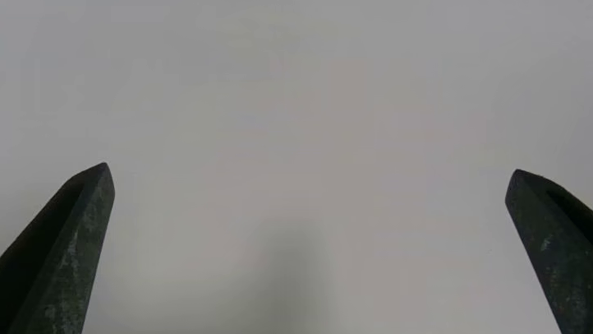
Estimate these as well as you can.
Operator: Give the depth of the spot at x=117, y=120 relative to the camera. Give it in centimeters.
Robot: 25.8 centimeters.
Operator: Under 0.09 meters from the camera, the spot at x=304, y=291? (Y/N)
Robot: N.
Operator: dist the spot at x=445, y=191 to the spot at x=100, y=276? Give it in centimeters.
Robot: 15.6 centimeters.
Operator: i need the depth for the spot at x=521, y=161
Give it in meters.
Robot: 0.247 meters.
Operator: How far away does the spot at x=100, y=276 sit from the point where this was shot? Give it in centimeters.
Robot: 22.0 centimeters.
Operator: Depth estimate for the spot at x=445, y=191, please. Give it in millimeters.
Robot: 240 millimeters.
